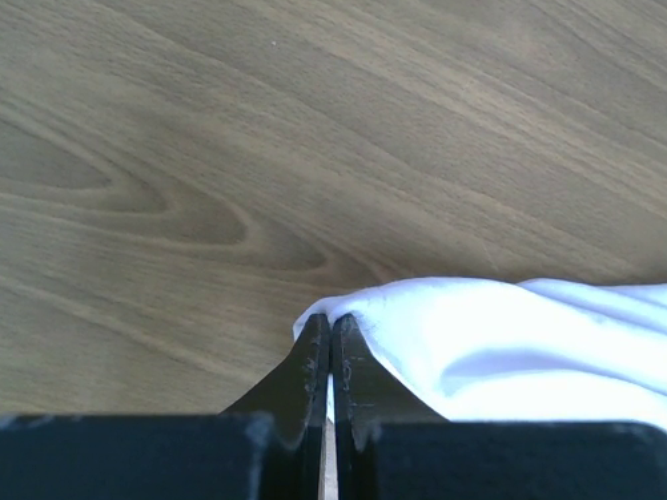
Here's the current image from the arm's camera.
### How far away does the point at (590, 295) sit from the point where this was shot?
Estimated at 25.2 cm.

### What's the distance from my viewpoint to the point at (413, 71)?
That's 24.3 cm.

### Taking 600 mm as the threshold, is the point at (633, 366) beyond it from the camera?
No

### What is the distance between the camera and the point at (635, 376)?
It's 24.8 cm away.

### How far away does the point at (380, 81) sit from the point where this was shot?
I'd estimate 23.8 cm.

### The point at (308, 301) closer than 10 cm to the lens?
No

